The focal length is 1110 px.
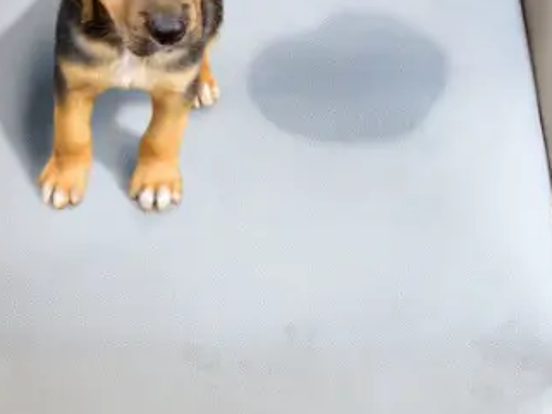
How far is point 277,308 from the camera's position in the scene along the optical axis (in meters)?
1.22

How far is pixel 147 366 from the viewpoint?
1.23 meters

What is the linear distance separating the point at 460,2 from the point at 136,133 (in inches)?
18.7

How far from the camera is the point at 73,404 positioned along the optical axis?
1286mm

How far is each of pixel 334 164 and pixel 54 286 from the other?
1.17 feet

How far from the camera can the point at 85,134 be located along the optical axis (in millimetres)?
1270

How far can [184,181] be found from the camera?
1.29m

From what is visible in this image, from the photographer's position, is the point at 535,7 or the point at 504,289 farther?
the point at 535,7

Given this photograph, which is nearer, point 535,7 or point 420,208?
point 420,208

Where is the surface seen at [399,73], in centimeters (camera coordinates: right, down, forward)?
(16, -17, 141)

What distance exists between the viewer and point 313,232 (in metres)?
1.26

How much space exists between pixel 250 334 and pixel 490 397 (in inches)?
11.6

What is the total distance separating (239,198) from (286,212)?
56mm

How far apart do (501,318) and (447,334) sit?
6 cm

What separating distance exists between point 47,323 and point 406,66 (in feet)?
1.82

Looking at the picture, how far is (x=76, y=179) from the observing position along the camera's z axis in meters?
1.26

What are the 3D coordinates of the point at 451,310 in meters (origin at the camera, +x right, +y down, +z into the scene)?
(0.19, 0.11, 1.24)

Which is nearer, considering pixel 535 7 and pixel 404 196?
pixel 404 196

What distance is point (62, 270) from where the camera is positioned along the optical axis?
4.00ft

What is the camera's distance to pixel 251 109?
1361 millimetres

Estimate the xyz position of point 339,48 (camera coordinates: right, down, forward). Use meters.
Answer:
(0.08, -0.20, 1.42)
